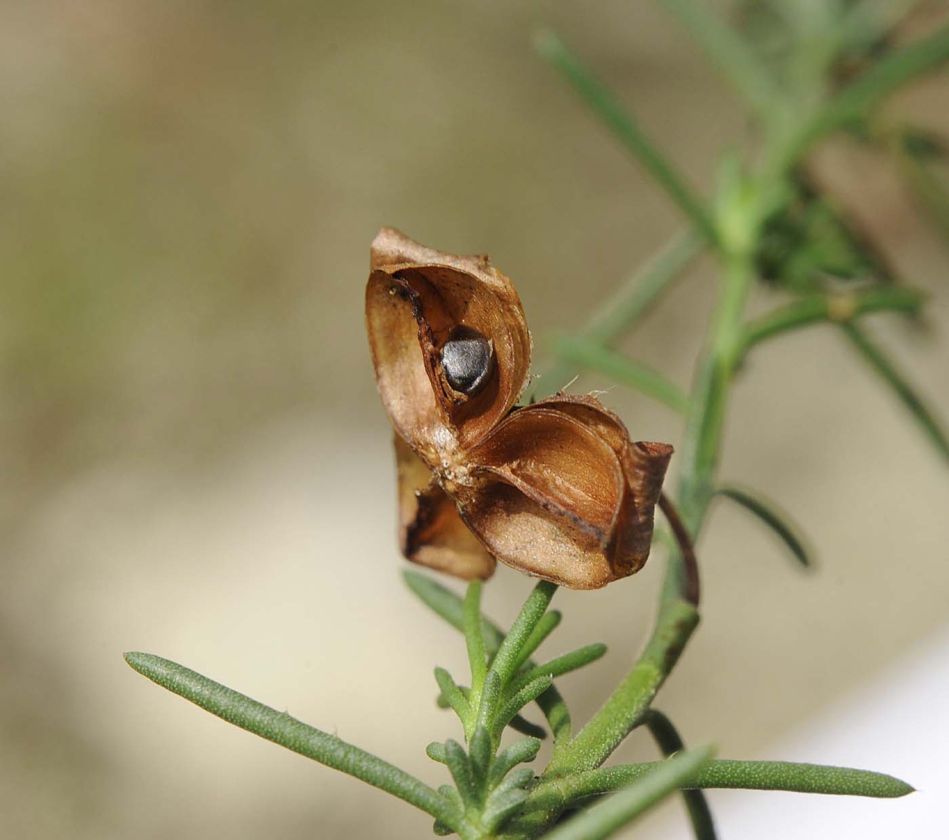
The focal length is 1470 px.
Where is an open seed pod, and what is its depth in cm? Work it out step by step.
Location: (489, 442)
Endpoints: (372, 246), (602, 584)
Apparent size = √((602 − 372)² + (584 − 246)²) = 409 px
Physical size ≈ 1.1 cm
Depth = focal length × physical size ÷ apparent size = 1470 × 1.1 ÷ 409 = 4.0 cm
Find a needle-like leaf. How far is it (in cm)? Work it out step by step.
Location: (733, 778)
Endpoints: (533, 790), (912, 787)
Apparent size = √((912 − 533)² + (790 − 787)²) = 379 px
Physical size ≈ 1.0 cm
Depth = focal length × physical size ÷ apparent size = 1470 × 1.0 ÷ 379 = 3.9 cm
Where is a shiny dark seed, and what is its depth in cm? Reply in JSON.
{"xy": [468, 360], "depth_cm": 4.0}
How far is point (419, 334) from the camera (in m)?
0.041
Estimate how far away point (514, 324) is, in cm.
3.9
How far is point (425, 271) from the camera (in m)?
0.040
